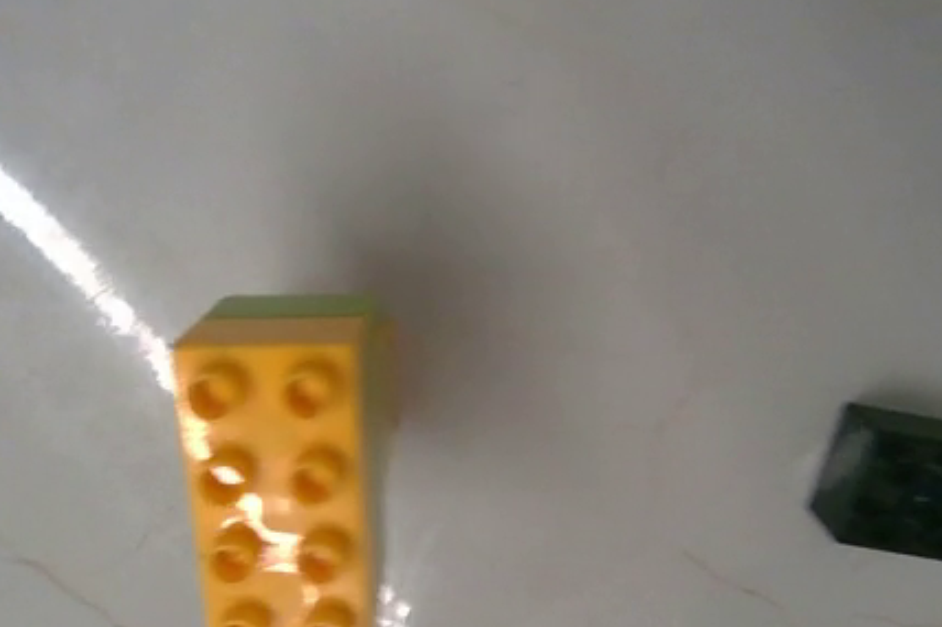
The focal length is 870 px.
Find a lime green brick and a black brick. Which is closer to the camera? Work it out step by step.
Lime green brick: pixel (293, 306), depth: about 17.3 cm
Black brick: pixel (905, 480), depth: about 20.9 cm
Compare the depths: 17.3 < 20.9
Closer: lime green brick
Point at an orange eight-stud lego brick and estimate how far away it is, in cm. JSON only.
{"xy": [278, 507], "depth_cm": 15.6}
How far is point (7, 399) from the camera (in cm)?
23.4
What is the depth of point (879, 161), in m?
0.202
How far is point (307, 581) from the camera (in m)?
0.159
